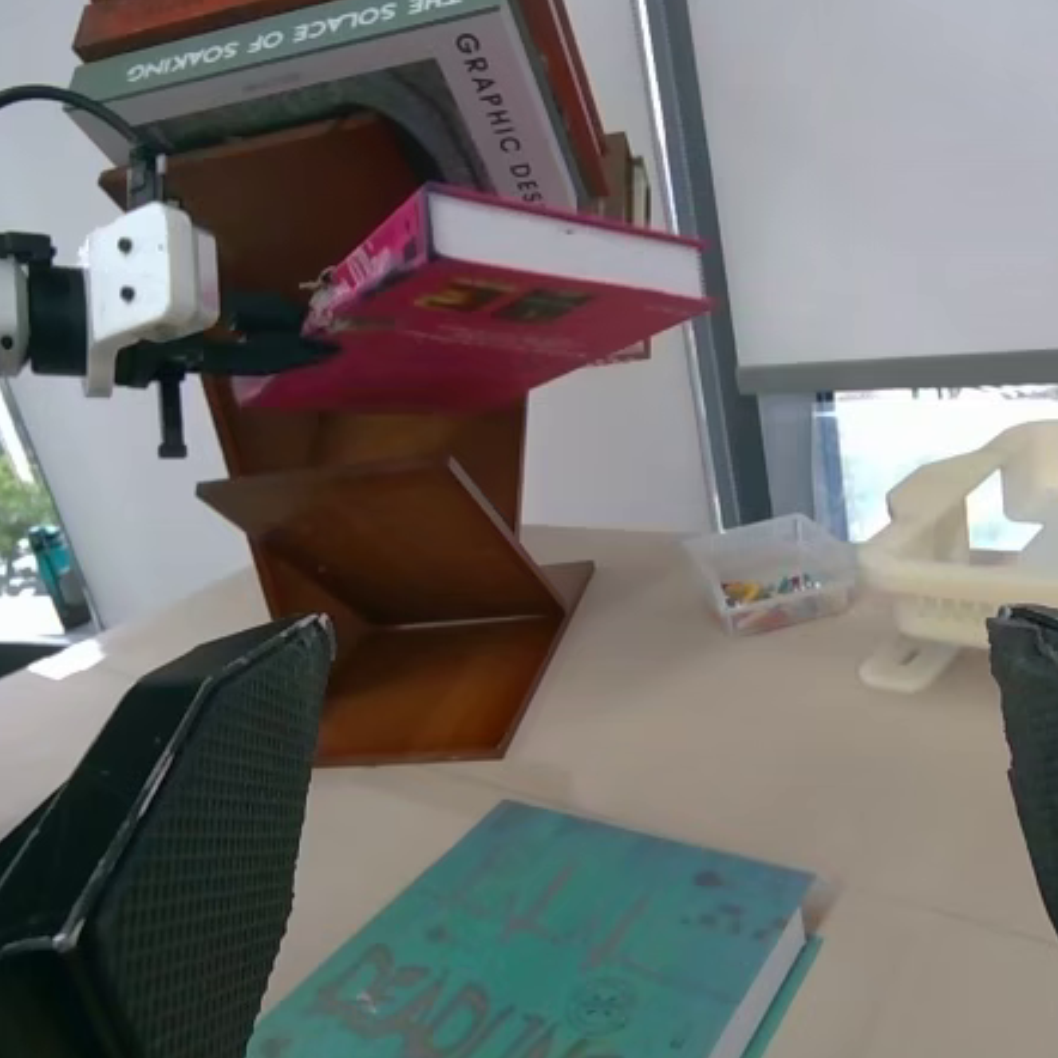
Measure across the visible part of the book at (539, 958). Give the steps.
Actual span ≈ 18.3 cm
Endpoints: (329, 958), (798, 958)
Span in the image = 798 - 329 = 469 px
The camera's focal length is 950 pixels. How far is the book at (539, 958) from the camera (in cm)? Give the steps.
Depth = focal length * actual span / span in the image = 950 * 18.3 / 469 = 37.1 cm
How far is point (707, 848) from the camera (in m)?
0.39
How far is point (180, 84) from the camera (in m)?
0.44
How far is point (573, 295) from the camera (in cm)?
39.9
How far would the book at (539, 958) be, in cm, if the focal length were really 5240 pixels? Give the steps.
Depth = focal length * actual span / span in the image = 5240 * 18.3 / 469 = 204.5 cm
